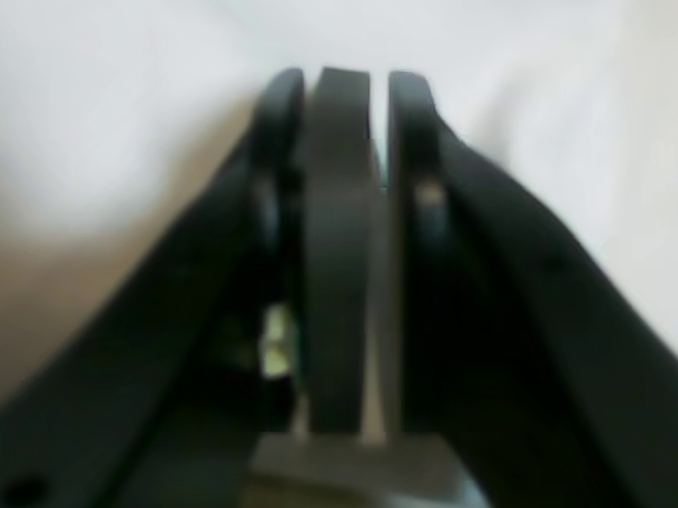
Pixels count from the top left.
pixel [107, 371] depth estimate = 7cm
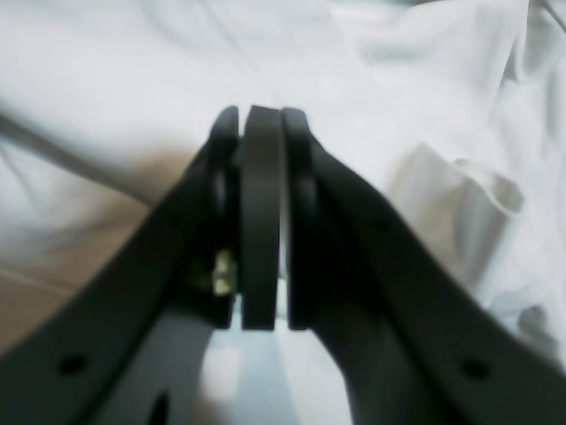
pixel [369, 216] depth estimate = 9cm
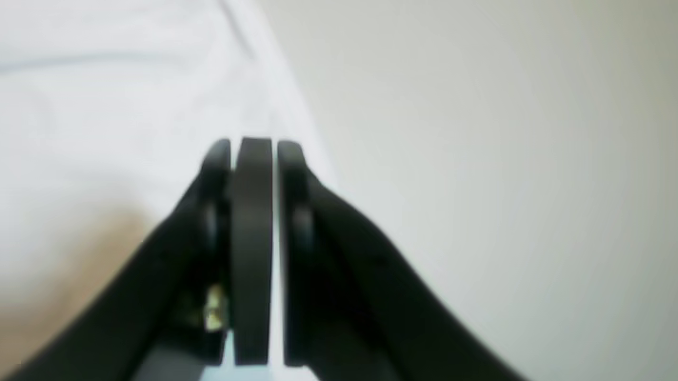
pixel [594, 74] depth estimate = 28cm
